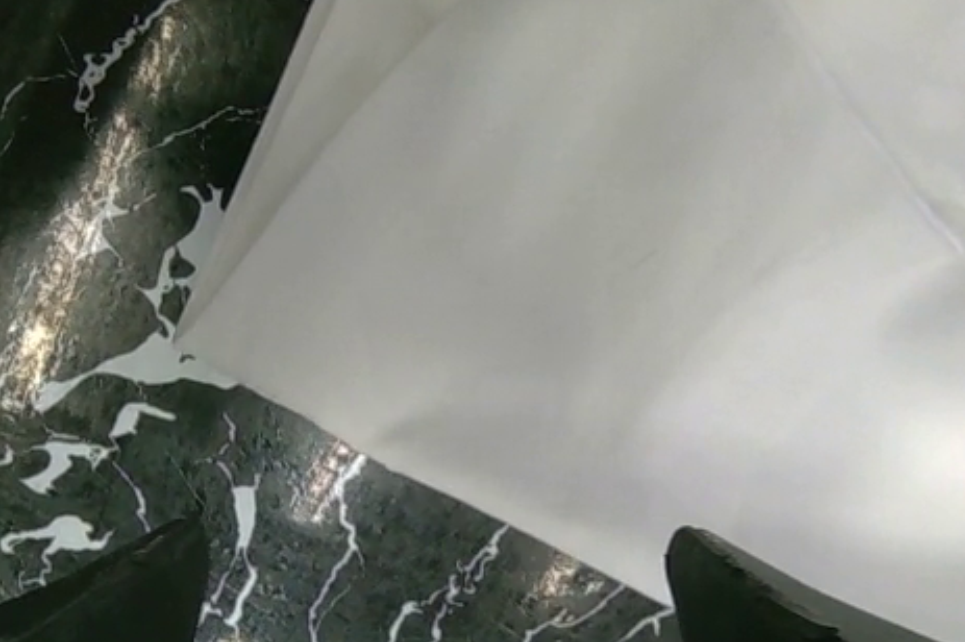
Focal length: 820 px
Is the white cloth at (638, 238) within 2 cm of the gripper's line of approach? (yes/no)

no

